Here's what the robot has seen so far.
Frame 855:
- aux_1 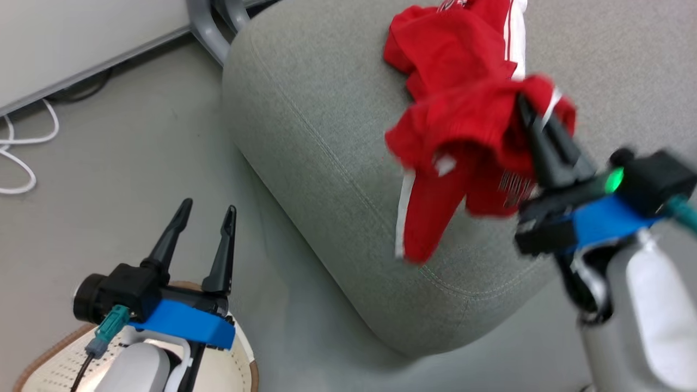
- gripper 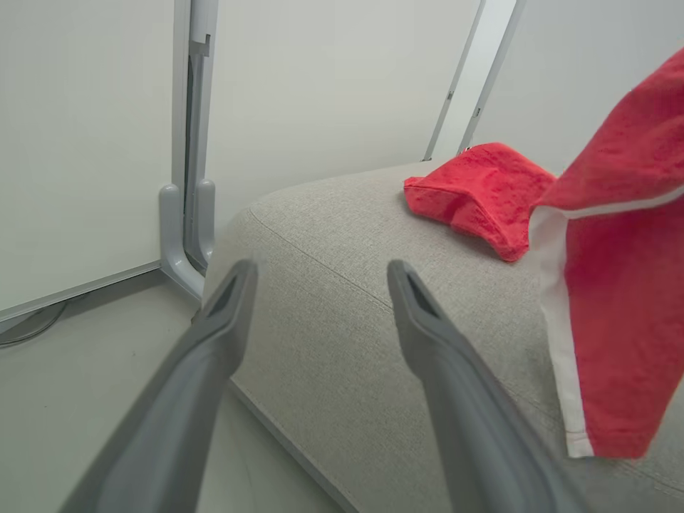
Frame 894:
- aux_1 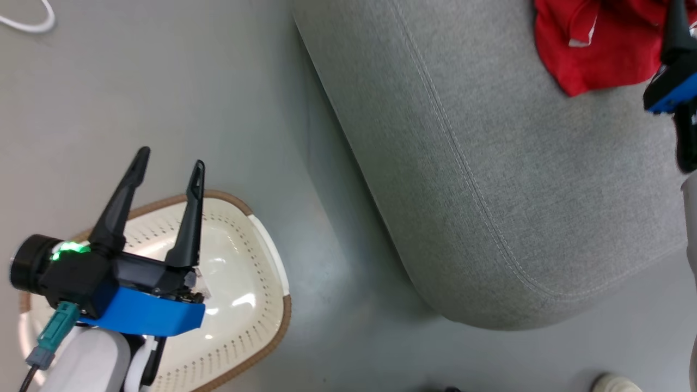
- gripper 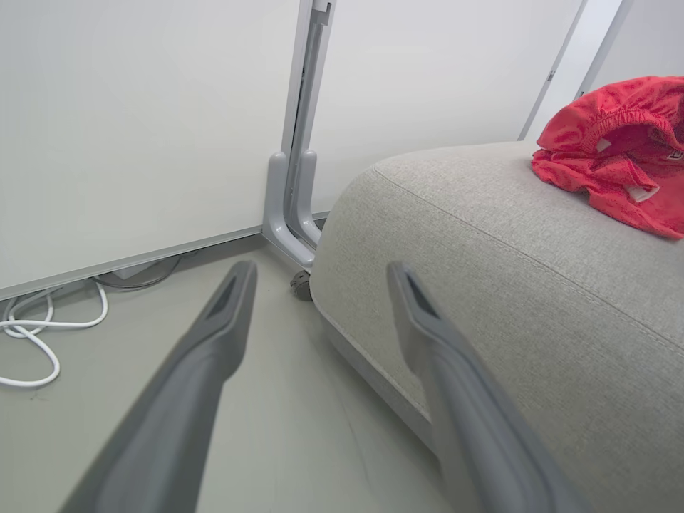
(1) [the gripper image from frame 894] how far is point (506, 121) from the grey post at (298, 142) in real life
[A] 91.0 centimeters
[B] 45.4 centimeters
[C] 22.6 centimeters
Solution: A
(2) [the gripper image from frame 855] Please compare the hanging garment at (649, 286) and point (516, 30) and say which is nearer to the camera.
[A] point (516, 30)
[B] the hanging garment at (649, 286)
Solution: B
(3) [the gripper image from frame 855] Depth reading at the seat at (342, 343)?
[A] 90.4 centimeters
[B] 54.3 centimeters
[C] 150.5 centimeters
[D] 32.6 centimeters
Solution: D
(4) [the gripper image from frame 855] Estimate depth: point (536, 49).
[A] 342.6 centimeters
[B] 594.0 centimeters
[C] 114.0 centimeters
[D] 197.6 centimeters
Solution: C
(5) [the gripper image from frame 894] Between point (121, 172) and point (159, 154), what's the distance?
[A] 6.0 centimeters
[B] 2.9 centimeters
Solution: A
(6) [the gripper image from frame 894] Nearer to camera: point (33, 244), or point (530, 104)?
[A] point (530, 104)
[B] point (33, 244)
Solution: B
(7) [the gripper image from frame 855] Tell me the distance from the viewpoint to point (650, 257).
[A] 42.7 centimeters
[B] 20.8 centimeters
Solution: B
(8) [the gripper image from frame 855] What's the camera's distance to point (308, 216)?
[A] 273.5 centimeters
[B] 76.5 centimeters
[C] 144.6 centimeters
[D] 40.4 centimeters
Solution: D
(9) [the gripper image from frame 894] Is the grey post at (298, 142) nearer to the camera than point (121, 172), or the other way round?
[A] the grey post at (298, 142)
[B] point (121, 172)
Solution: B
